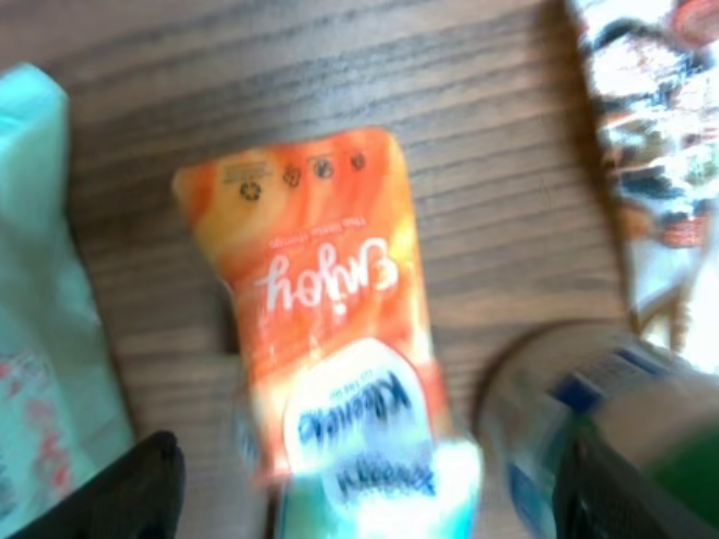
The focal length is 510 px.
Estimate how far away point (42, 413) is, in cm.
11.7
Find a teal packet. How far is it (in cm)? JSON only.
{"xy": [386, 508], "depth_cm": 13.5}
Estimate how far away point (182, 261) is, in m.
0.14
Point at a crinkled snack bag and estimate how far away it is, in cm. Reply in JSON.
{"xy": [296, 208], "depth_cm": 11.0}
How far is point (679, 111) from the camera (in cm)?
12.3
